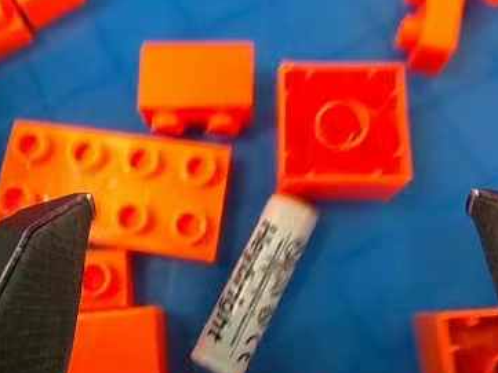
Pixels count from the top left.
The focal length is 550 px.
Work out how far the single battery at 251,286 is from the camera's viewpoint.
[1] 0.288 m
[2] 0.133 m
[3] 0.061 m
[2] 0.133 m
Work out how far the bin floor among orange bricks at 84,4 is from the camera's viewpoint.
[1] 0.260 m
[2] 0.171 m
[2] 0.171 m
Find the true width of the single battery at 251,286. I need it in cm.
1.3 cm
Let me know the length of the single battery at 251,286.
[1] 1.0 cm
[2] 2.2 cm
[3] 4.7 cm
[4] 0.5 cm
[3] 4.7 cm
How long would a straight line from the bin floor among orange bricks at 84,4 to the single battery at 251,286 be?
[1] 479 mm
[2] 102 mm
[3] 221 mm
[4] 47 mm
[2] 102 mm
